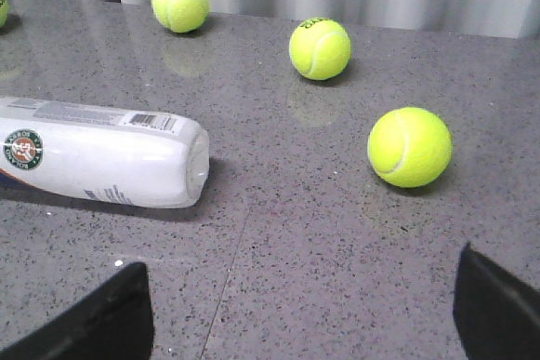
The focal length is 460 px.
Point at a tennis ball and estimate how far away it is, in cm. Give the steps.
Location: (410, 144)
Endpoints: (367, 147), (451, 147)
Size in the image = 451 - 367 = 84 px
Real size: about 6.6 cm
Depth = focal length * real size / size in the image = 460 * 6.6 / 84 = 36.1 cm
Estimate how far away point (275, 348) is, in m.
0.283
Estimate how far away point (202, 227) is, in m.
0.353
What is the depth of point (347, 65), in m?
0.549
